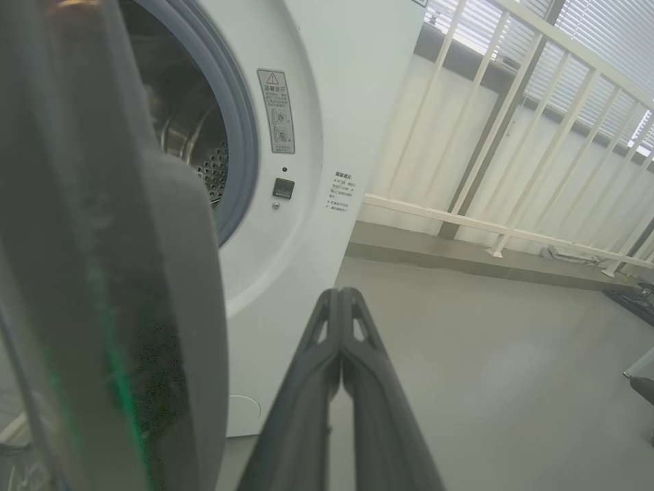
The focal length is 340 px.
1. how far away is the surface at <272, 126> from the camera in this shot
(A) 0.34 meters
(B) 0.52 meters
(A) 0.34 meters
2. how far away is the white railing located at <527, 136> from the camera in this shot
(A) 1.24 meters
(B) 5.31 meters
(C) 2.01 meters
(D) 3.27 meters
(A) 1.24 meters
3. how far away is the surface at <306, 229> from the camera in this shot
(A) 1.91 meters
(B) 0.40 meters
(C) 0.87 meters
(B) 0.40 meters
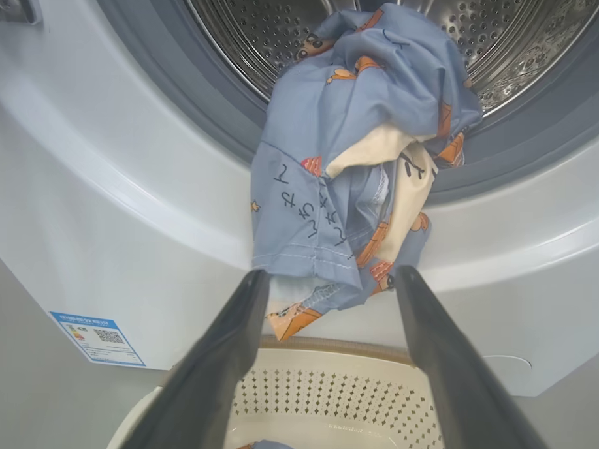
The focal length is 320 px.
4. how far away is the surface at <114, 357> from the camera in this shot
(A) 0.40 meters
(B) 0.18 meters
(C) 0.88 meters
(A) 0.40 meters
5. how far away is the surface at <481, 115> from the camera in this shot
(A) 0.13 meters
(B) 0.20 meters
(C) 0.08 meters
(B) 0.20 meters
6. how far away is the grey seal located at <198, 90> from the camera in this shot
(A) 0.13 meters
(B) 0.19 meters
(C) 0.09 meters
(B) 0.19 meters
